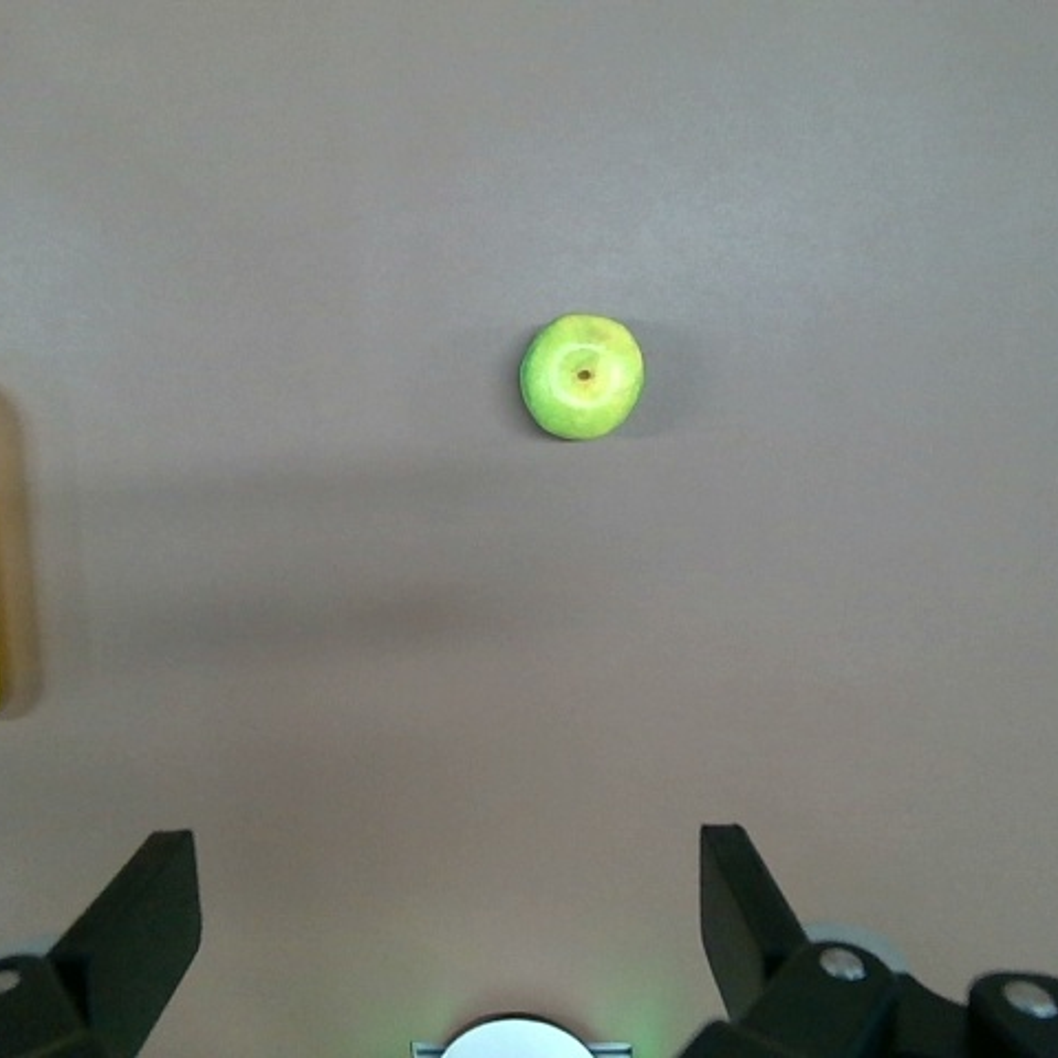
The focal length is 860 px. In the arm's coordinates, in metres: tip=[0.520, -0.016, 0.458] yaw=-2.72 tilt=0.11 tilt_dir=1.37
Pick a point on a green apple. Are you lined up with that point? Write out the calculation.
Green apple: at (580, 369)
Going straight down, the gripper lands at: (526, 484)
Error right in the image ≈ 0.037 m
Error up in the image ≈ 0.082 m
Image right, in the arm's axes = (cos(yaw), sin(yaw)) = (cos(-2.72), sin(-2.72)) = (-0.912, -0.409)
Image up, in the arm's axes = (-sin(yaw), cos(yaw)) = (0.409, -0.912)
Move = error right × image right + error up × image up = 0.037 × (-0.912, -0.409) + 0.082 × (0.409, -0.912) = (0.000, -0.090) m
Goal = tip + move = (0.520, -0.016) + (0.000, -0.090) = (0.520, -0.106) m
Distance to move = √(0.000² + (-0.090)²) = 0.090 m
Lined up (within 0.02 m)? 0.090 ≥ 0.02, so no
